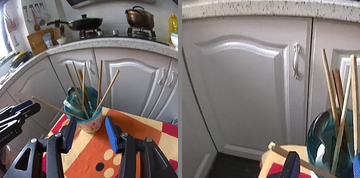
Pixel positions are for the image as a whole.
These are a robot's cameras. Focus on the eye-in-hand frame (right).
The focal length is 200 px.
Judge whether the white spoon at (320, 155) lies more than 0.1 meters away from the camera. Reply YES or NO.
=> YES
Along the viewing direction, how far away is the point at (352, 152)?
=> ~0.282 meters
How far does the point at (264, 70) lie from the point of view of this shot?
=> ~0.604 meters
